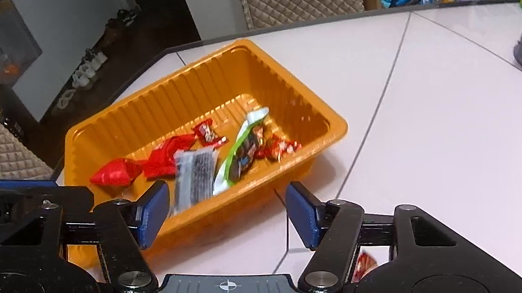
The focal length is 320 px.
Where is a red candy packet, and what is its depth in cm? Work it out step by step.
Location: (205, 135)
Endpoints: (199, 123), (219, 146)
Apparent span = sqrt((219 - 199)^2 + (146 - 123)^2) = 30 px
Actual span: about 3.6 cm
Distance = focal length * actual span / apparent span = 320 * 3.6 / 30 = 38.4 cm
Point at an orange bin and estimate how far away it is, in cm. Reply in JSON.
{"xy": [236, 81], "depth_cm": 42.5}
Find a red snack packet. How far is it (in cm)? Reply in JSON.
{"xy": [120, 171], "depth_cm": 34.3}
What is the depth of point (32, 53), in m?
1.964
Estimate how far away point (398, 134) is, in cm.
31.4
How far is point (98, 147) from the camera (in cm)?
39.9
